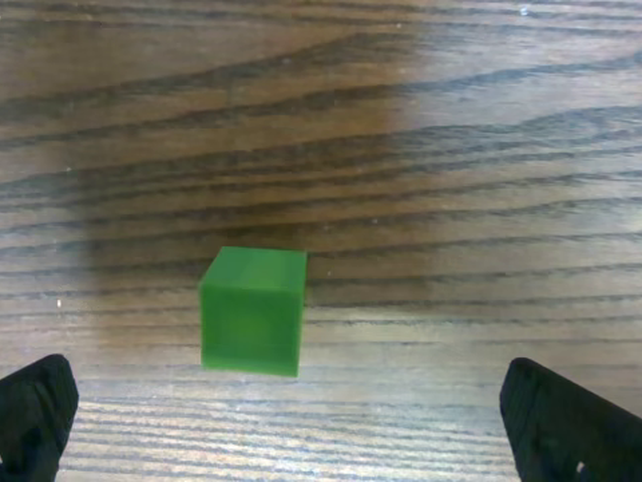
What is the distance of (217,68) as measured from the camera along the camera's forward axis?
11.3 cm

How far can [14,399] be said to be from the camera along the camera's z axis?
0.075 meters

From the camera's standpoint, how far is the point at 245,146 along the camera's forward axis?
0.120 meters

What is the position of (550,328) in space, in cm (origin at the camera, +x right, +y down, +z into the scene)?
(7.0, 2.7, 13.8)

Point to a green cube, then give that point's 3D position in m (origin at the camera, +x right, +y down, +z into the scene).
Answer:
(253, 311), at (-0.017, 0.017, 0.107)

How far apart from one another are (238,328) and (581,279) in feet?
0.327

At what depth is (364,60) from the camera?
0.113 meters

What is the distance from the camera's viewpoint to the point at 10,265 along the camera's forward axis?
132mm

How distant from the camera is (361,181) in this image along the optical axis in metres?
0.123

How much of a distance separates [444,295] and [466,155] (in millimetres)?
42

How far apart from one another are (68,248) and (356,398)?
105 millimetres

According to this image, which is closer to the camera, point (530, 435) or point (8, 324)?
point (530, 435)

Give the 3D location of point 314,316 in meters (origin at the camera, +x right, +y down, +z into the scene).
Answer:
(-0.002, 0.024, 0.137)

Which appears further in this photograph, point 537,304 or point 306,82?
point 537,304

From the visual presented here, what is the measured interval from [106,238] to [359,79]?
3.42 inches

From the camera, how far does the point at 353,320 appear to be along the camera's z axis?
13.8cm

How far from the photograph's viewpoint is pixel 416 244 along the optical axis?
0.424 ft

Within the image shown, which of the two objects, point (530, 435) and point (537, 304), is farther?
point (537, 304)
